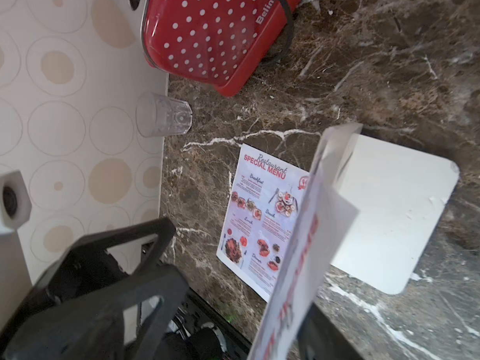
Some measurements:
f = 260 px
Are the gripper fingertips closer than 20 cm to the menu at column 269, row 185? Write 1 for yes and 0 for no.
0
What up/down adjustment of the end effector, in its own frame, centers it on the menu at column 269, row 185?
down: 11.8 cm
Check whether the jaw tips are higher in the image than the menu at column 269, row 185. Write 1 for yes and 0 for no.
0
